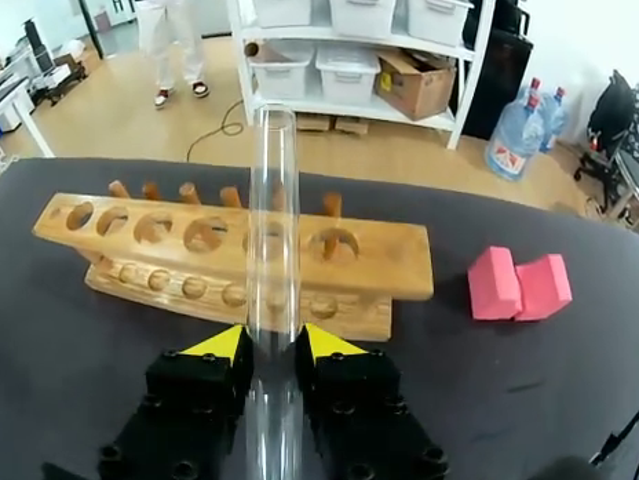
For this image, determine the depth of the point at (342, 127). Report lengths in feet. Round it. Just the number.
5

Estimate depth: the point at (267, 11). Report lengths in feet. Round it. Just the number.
3

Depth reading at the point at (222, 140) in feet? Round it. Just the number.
5

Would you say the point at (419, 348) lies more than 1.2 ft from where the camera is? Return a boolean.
false

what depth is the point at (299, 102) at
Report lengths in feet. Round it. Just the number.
4

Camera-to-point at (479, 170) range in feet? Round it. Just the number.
5

